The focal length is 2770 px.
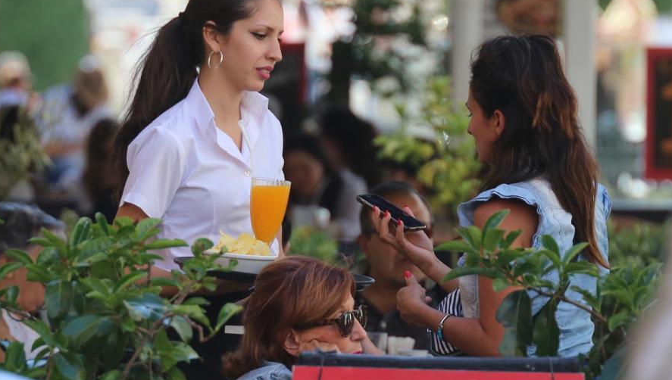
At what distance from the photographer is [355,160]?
54.3 ft

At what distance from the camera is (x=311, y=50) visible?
77.1 ft

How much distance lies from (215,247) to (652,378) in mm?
4390

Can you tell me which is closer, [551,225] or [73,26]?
[551,225]

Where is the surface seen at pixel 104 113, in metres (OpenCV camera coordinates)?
(-1.87, -0.62, 22.37)

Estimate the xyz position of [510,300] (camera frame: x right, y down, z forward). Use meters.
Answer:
(0.33, 0.21, 5.27)

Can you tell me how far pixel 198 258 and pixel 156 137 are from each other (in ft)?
6.16

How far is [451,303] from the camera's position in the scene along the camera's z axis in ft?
22.3

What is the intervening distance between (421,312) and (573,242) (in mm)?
412

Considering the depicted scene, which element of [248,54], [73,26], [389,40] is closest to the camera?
[248,54]

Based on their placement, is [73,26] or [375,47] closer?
[375,47]

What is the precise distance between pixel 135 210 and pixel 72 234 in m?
1.57

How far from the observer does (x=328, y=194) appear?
1614cm

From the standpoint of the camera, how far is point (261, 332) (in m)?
6.43

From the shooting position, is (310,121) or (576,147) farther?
(310,121)

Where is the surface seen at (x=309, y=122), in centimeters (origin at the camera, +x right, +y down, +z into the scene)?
(-19, -48, 1961)

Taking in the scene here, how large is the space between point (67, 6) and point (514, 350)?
4246 centimetres

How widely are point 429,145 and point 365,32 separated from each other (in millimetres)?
5974

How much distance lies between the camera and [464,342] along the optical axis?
611cm

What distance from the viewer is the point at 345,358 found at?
4960mm

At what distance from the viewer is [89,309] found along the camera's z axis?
5261 millimetres

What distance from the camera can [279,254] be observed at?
298 inches

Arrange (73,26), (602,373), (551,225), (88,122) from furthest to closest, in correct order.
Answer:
1. (73,26)
2. (88,122)
3. (551,225)
4. (602,373)
